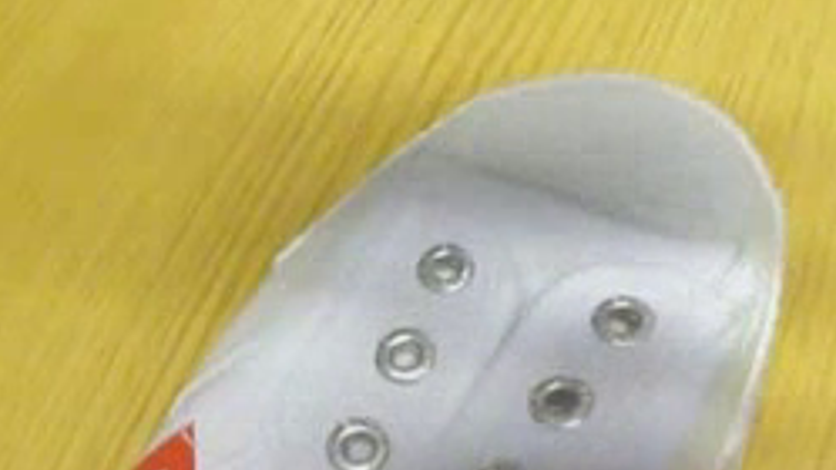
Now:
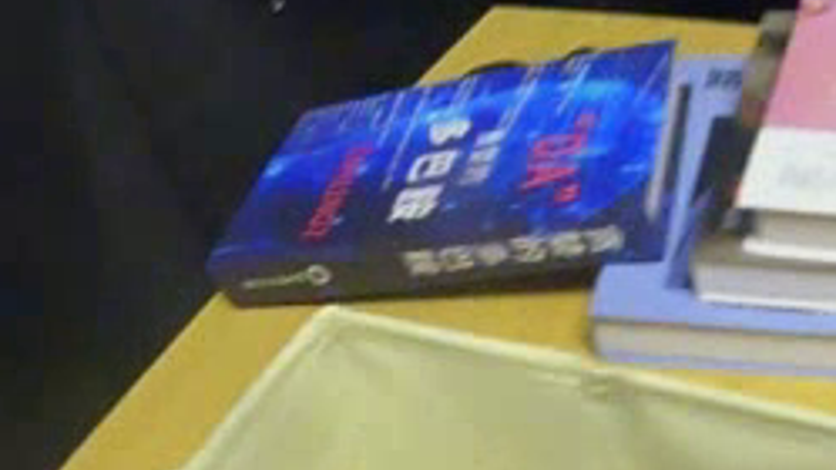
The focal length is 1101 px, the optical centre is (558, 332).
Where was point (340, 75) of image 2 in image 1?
out of view
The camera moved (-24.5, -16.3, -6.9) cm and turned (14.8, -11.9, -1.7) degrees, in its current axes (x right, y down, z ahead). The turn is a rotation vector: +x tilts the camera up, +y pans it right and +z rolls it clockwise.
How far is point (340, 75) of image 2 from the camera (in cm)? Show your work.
Same point in image 1: out of view, so can't triangulate
Depth ≈ 102.0 cm
